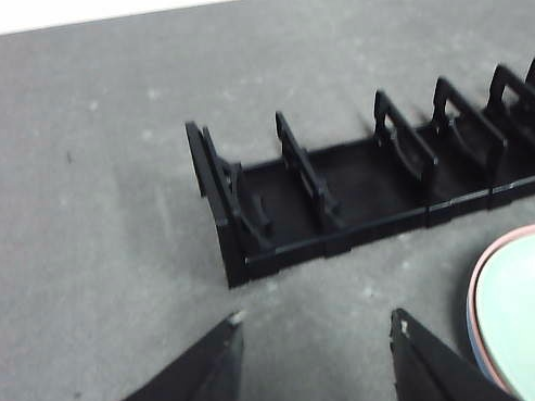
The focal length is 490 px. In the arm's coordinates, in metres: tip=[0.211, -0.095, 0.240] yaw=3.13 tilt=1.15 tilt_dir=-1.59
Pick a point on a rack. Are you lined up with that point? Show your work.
Rack: at (397, 182)
Spot straight below the gripper: below the image
Gap right in the image: about 0.075 m
Gap up in the image: about 0.279 m
Image right, in the arm's axes = (cos(yaw), sin(yaw)) = (cos(3.13), sin(3.13)) = (-1.000, 0.012)
Image up, in the arm's axes = (-sin(yaw), cos(yaw)) = (-0.012, -1.000)
Move = gap right * image right + gap up * image up = 0.075 * (-1.000, 0.012) + 0.279 * (-0.012, -1.000) = (-0.078, -0.278) m
Goal = tip + move = (0.211, -0.095) + (-0.078, -0.278) = (0.133, -0.373) m
Length of the move = sqrt((-0.078)^2 + (-0.278)^2) = 0.289 m
Lined up (within 0.02 m)? 0.289 >= 0.02, so no
